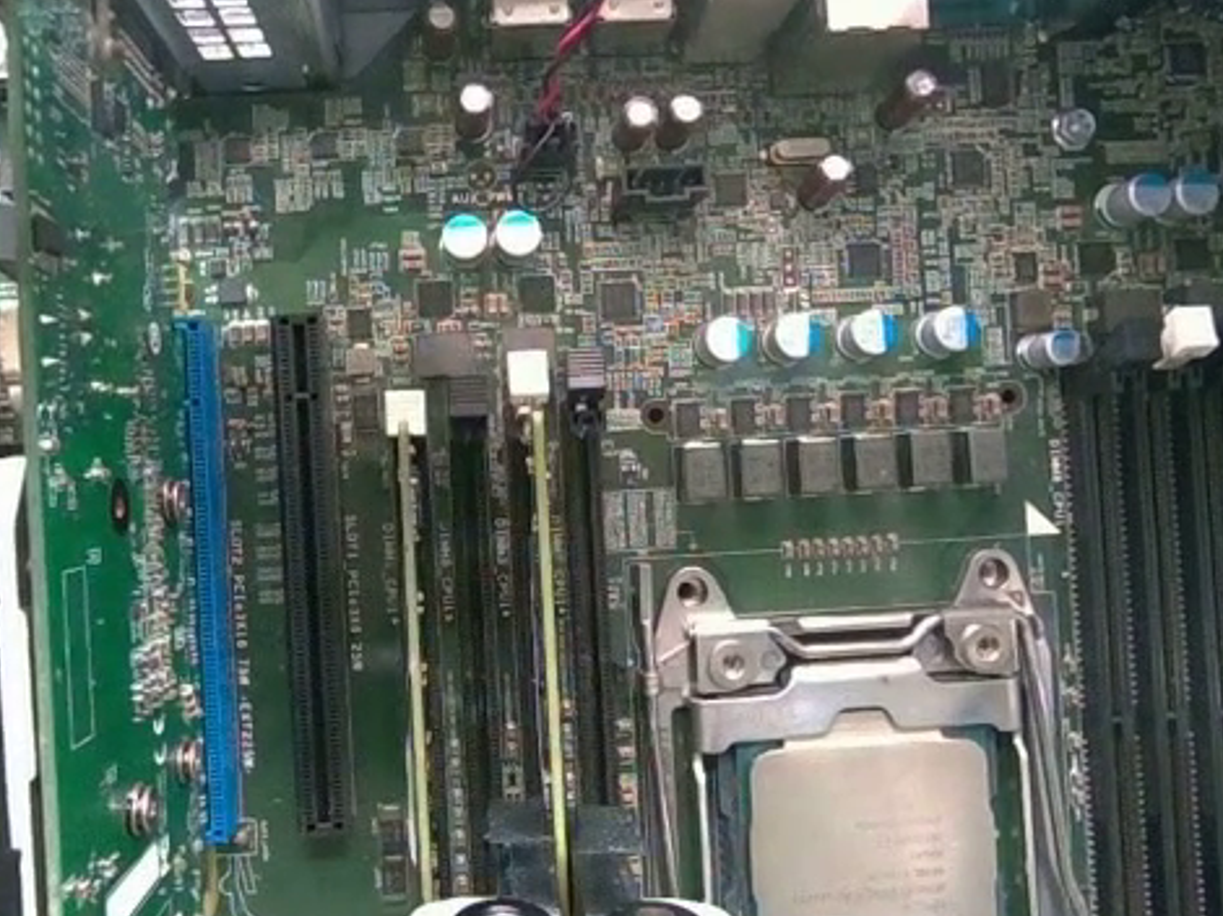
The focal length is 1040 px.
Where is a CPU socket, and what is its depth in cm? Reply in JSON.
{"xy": [878, 828], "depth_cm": 18.1}
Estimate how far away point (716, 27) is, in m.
0.174
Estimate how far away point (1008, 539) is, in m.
0.189
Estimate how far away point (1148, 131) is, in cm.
19.2
